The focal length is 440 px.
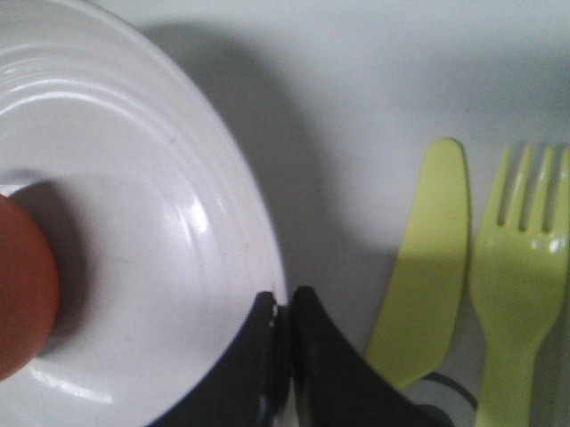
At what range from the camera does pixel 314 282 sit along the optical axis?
0.153 meters

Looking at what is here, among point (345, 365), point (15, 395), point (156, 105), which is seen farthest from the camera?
point (15, 395)

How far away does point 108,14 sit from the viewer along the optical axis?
133 millimetres

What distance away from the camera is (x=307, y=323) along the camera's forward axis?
0.093 m

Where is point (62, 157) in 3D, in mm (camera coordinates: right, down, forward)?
(-82, -17, 166)

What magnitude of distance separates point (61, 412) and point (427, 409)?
0.459ft

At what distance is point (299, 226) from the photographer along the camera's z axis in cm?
15.8

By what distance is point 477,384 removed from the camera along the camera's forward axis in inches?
5.06

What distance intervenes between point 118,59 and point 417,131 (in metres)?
0.101

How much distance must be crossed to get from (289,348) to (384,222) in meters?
0.061

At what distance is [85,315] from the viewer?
0.564ft

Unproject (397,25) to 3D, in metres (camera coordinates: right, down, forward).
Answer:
(0.041, -0.064, 0.158)

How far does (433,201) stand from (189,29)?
0.409 feet

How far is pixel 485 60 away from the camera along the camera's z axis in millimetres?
145

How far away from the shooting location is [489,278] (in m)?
0.130

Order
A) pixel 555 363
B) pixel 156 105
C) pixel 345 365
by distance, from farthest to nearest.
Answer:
pixel 156 105 > pixel 555 363 > pixel 345 365

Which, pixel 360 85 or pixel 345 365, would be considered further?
pixel 360 85

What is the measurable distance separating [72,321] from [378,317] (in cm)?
11.8

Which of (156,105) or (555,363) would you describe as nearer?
(555,363)

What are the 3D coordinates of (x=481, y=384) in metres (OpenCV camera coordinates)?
(0.058, 0.053, 0.128)

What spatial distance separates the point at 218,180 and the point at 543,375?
0.361 ft

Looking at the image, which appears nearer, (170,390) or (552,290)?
(552,290)

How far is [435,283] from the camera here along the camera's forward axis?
5.36 inches
